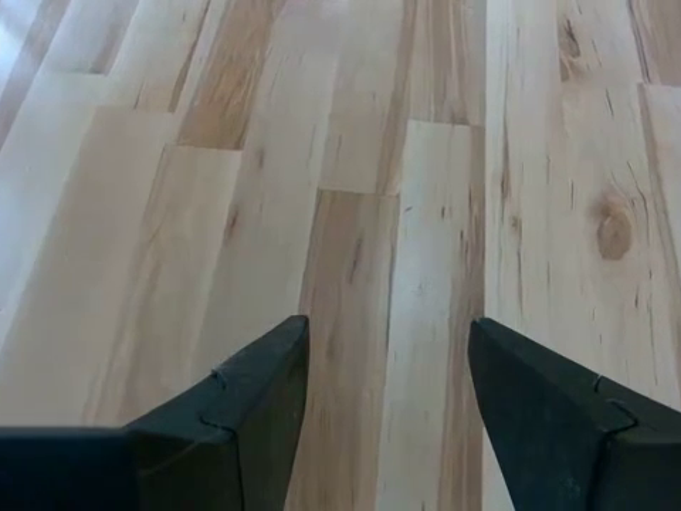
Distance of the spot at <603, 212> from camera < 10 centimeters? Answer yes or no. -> no
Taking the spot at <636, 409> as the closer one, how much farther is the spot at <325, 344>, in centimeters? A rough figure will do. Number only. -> 15
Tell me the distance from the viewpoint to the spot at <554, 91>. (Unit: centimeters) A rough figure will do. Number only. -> 26
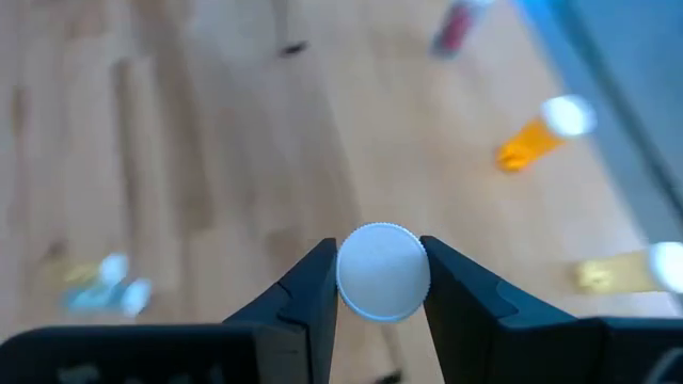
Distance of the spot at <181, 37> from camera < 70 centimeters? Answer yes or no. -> yes
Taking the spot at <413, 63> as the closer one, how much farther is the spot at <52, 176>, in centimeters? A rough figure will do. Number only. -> 8
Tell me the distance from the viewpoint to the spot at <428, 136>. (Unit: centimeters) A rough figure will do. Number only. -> 26
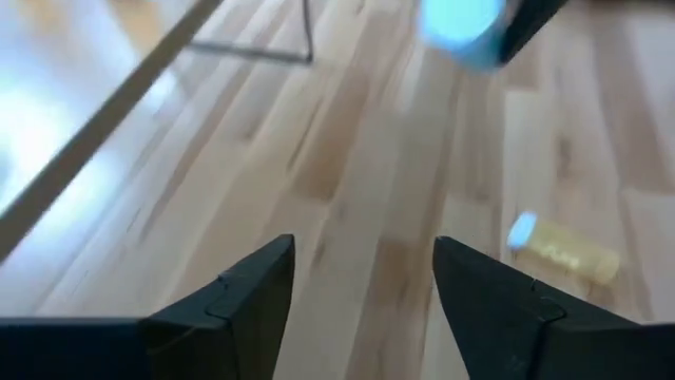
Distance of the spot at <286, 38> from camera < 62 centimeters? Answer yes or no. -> yes
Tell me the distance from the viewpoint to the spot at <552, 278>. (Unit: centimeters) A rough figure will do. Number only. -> 24
